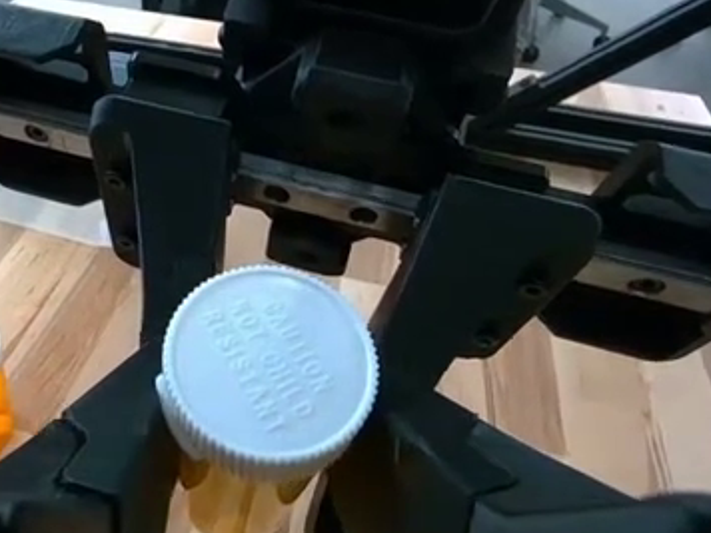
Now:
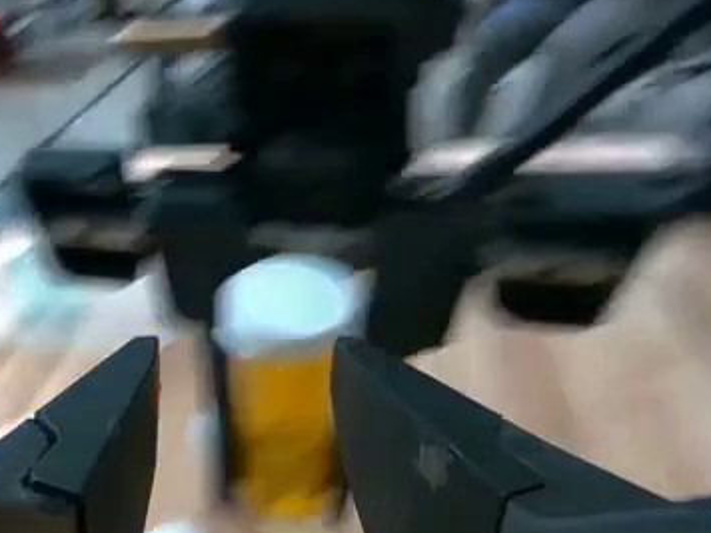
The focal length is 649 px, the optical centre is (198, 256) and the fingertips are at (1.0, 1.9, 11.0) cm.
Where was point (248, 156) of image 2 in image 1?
[254, 63]
